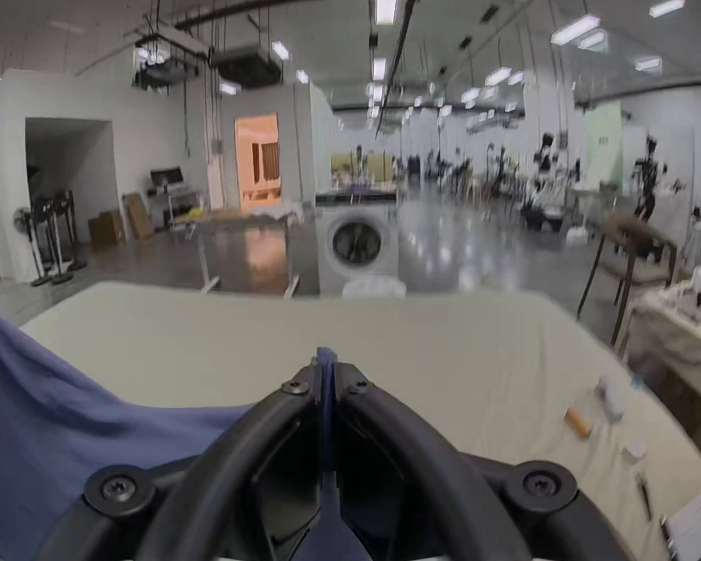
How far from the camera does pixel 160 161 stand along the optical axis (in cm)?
514.2

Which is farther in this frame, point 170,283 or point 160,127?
point 160,127

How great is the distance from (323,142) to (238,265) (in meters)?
5.060

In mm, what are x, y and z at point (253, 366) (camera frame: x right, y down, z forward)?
(-236, 218, 688)

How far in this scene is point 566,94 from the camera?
4665 mm

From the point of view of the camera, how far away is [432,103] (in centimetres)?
738.9

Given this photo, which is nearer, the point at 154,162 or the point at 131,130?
the point at 131,130

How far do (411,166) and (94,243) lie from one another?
318.59 inches

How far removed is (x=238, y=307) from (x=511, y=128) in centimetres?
894.3

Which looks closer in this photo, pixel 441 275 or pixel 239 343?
pixel 239 343

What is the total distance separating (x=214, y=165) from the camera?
6159 mm

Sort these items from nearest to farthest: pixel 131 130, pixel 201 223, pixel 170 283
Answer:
pixel 201 223 < pixel 170 283 < pixel 131 130

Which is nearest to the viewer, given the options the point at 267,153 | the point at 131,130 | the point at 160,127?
the point at 131,130

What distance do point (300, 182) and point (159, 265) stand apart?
4.231 meters

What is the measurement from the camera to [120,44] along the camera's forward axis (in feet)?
12.141

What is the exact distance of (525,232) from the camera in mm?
4138

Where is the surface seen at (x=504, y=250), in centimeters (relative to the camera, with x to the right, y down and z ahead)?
(195.2, -33.3, 340.5)

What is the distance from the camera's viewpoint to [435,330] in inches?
32.20

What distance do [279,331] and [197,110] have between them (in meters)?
6.899

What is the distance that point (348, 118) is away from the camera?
748.4 cm

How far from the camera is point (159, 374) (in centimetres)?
61.9

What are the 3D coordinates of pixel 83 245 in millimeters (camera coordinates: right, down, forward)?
(-5448, -503, 4315)

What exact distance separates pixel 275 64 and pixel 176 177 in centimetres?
337.6
